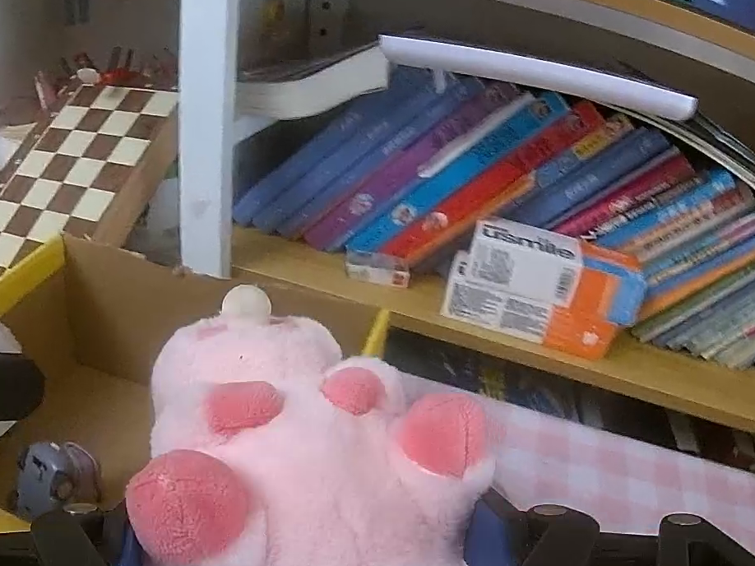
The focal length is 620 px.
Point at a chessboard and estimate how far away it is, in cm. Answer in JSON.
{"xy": [60, 186], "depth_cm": 50.0}
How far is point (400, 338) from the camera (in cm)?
58.9
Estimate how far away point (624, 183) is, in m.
0.44
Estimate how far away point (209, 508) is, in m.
0.10
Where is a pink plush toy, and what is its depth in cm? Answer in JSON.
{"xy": [298, 508], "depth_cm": 10.6}
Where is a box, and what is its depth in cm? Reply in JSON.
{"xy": [562, 294], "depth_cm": 45.8}
